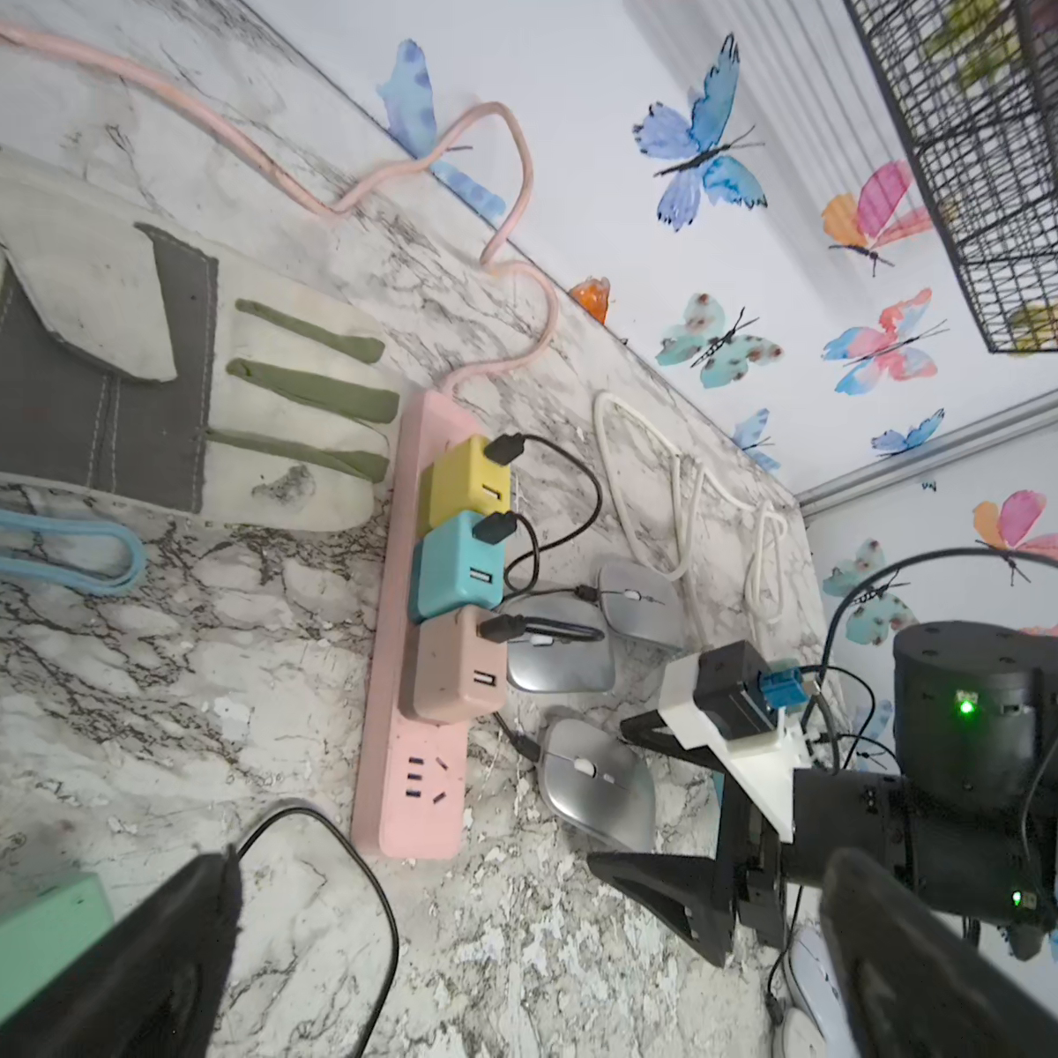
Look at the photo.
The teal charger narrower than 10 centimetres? yes
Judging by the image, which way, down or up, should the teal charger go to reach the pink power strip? down
